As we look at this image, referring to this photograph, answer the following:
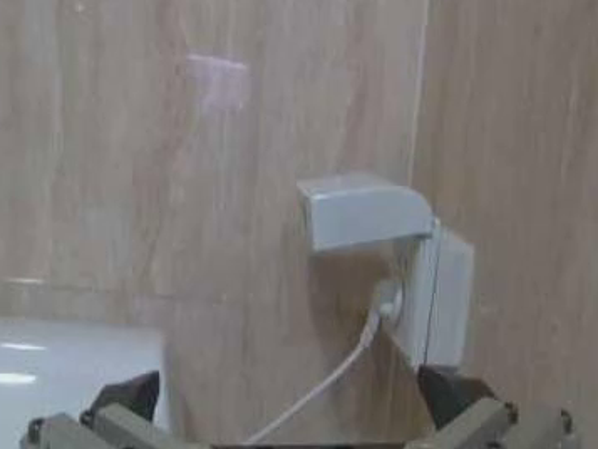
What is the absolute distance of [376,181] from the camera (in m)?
0.49

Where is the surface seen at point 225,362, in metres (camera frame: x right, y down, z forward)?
(-0.079, 0.111, 0.574)

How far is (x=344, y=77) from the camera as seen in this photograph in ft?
1.89

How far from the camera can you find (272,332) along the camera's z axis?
571 millimetres

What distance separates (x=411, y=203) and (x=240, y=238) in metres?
0.18

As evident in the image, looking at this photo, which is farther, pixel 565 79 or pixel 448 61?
pixel 448 61

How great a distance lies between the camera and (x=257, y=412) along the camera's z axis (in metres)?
0.58

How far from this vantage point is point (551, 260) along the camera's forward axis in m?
0.42

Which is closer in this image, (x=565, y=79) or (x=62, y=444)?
(x=62, y=444)

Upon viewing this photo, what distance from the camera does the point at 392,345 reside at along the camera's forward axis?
586 mm

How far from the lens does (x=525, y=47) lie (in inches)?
17.90

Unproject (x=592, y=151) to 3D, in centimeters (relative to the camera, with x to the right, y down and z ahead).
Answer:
(20.6, -3.8, 39.1)

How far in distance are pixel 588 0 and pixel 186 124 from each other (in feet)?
1.17

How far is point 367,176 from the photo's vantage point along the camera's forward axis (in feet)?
1.74

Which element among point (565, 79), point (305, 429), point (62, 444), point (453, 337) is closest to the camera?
point (62, 444)

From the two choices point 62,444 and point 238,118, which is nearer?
point 62,444

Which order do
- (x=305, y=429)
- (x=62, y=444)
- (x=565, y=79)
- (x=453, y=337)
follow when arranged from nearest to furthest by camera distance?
(x=62, y=444), (x=565, y=79), (x=453, y=337), (x=305, y=429)

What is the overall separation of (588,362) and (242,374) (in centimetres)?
32.8

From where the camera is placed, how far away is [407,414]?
23.16 inches

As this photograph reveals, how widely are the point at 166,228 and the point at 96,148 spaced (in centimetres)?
9.2

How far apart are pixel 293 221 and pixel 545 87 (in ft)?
0.83

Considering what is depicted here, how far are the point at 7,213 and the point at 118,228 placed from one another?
108mm

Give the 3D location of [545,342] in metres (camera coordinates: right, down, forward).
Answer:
(0.187, 0.068, 0.420)
